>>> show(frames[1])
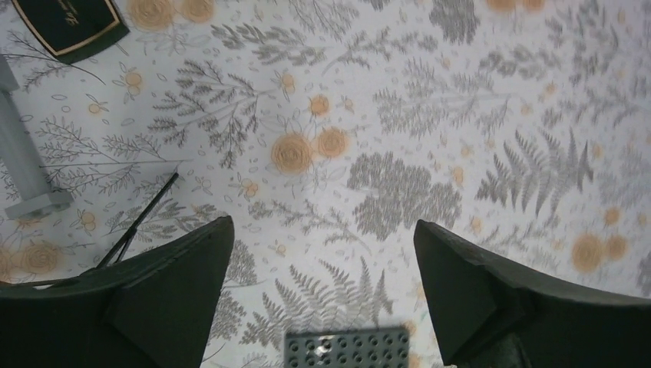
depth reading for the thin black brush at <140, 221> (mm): 298
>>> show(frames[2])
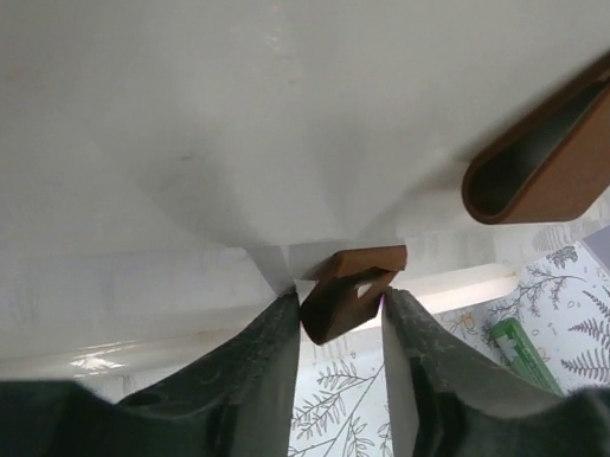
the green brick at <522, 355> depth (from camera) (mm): 302
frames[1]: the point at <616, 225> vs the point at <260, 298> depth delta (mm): 74
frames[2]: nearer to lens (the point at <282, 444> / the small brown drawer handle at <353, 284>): point at <282, 444>
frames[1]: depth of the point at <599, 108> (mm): 386
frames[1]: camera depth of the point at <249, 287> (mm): 319
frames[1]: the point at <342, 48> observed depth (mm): 329
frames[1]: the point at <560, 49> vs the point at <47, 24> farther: point at <560, 49>
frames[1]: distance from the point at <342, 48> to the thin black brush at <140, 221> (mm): 253
